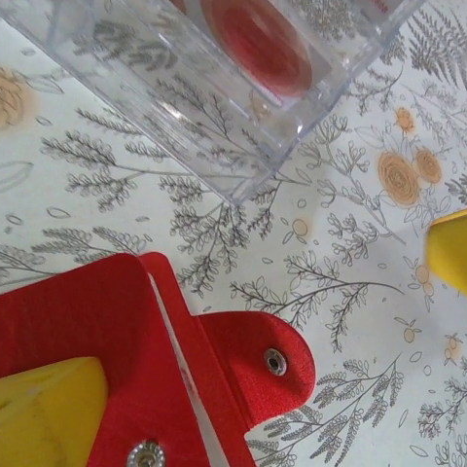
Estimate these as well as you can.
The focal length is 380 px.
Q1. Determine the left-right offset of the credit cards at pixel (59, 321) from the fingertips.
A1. From here, 0.062 meters to the left.

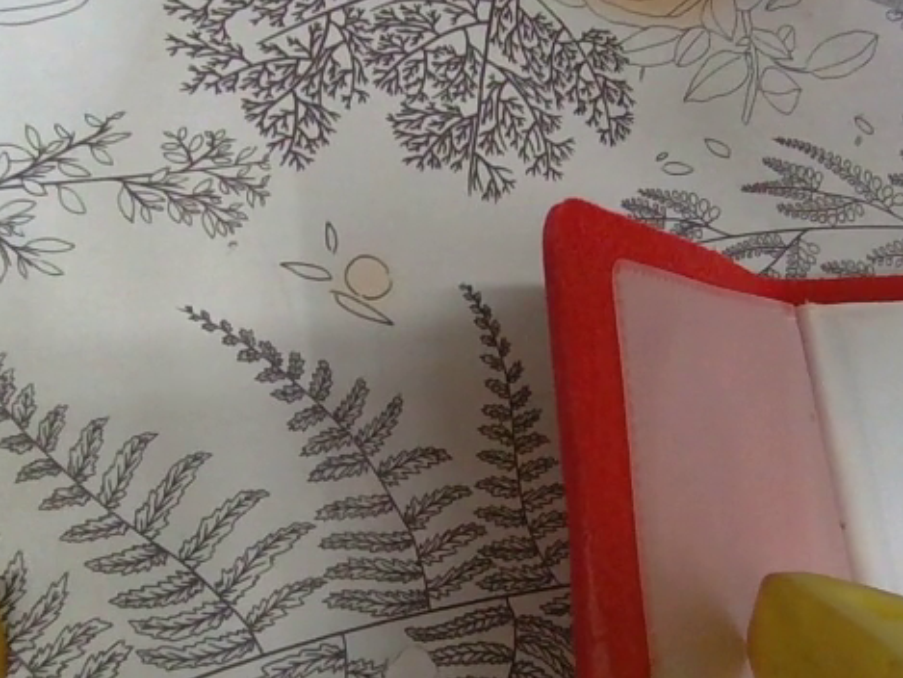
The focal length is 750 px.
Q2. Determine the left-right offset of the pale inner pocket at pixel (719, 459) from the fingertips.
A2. From here, 0.045 meters to the right.

